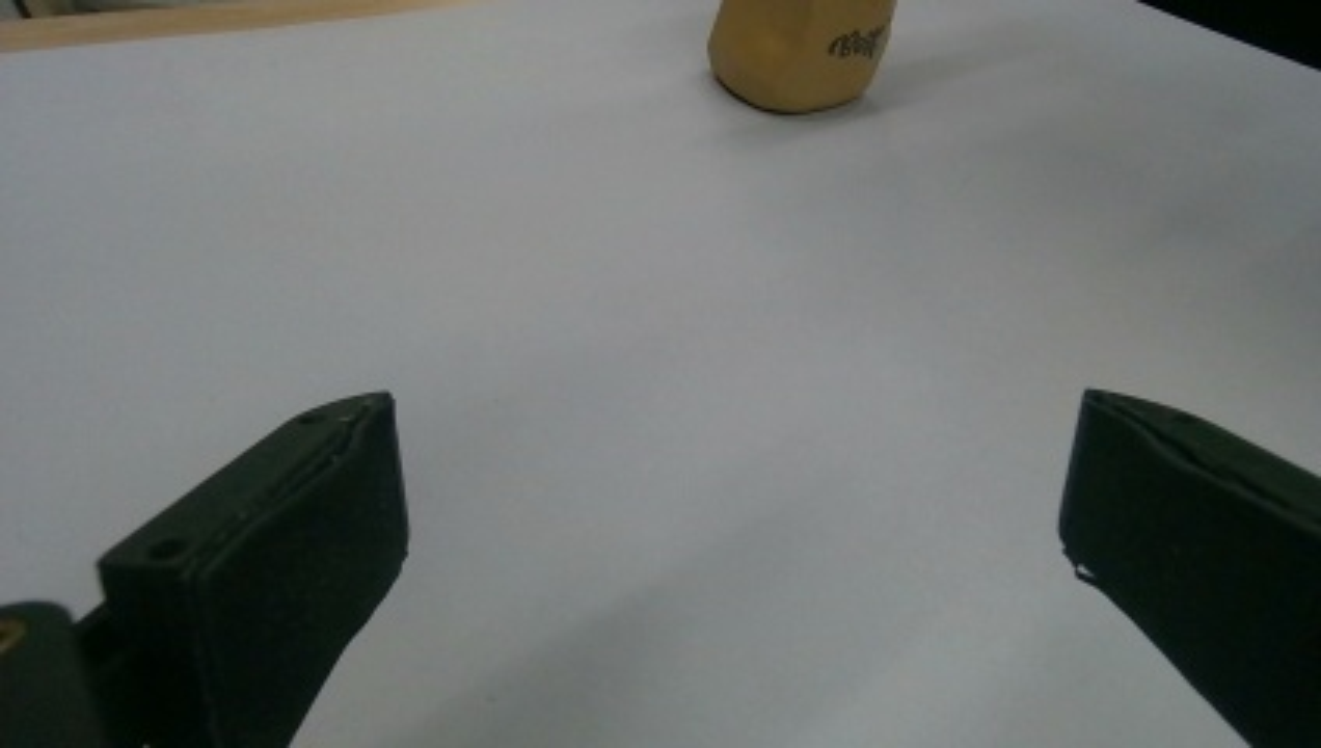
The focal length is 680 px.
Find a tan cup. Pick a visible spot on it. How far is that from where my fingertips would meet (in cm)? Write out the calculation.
Where the fingertips would meet: at (718, 419), depth ≈ 11.4 cm
Tan cup: at (796, 51), depth ≈ 29.5 cm
Ahead = object depth − fingertip depth = 29.5 − 11.4 = 18.1 cm
Right of the fingertips ≈ 4.9 cm
Down from the fingertips ≈ -14.9 cm
Total distance = √(ahead² + right² + down²) = √(18.1² + 4.9² + (-14.9)²) = 24.0 cm
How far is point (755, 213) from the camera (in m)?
0.26
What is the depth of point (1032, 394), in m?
0.21
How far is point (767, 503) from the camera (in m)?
0.17
